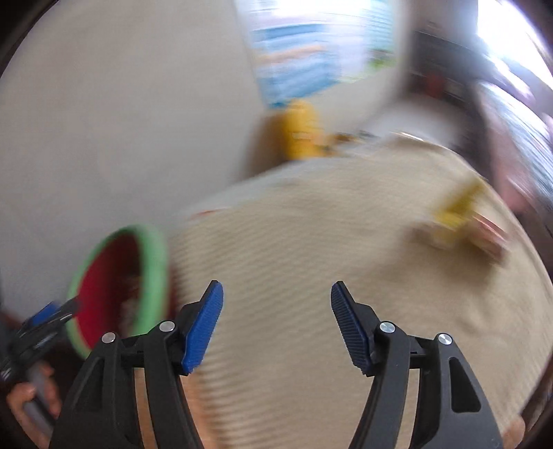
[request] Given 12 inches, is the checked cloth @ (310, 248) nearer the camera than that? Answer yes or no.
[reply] Yes
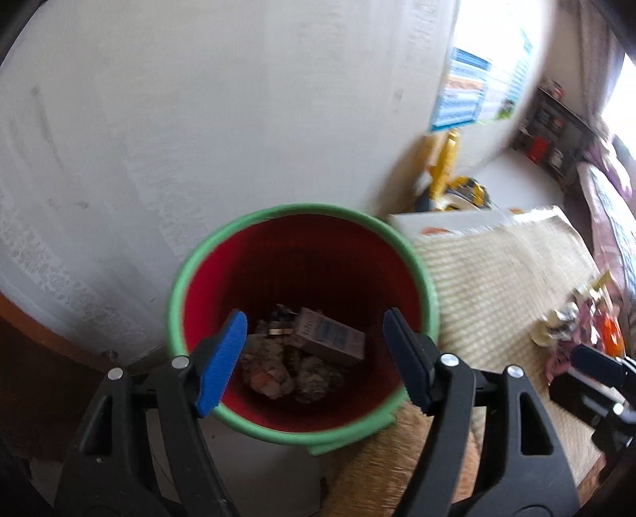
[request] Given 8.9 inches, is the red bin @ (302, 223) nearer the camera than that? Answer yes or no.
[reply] No
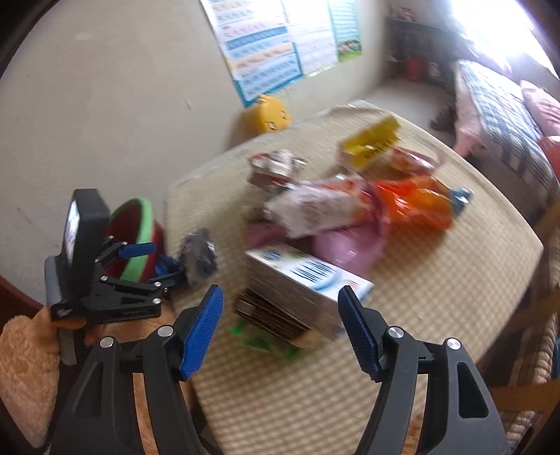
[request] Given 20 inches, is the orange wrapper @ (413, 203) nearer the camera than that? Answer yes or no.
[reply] Yes
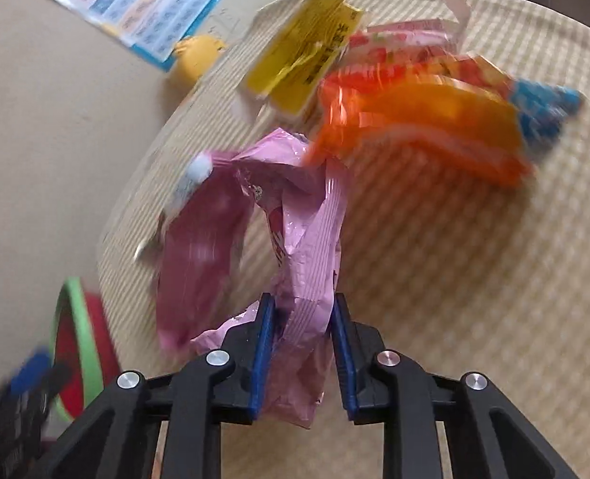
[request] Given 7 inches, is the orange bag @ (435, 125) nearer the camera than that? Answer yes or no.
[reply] Yes
